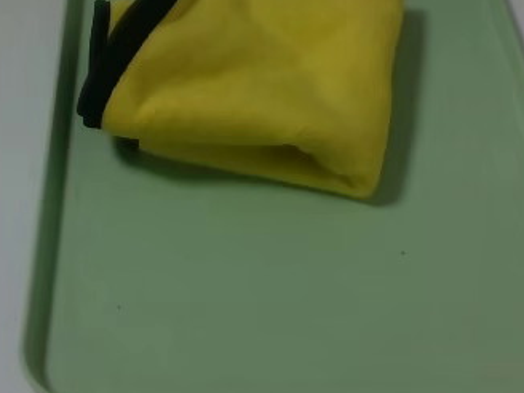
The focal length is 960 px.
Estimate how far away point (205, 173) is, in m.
0.50
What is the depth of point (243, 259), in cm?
46.0
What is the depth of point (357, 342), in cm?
43.0
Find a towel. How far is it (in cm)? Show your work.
Location: (262, 87)
Opposite edges: (92, 31), (392, 84)
Span in pixels = √((392 - 92)² + (84 - 31)²) = 305 px
Actual span ≈ 16.3 cm
Depth = focal length × actual span / span in pixels = 960 × 16.3 / 305 = 51.3 cm
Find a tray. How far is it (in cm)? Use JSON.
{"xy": [318, 318], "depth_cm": 43.8}
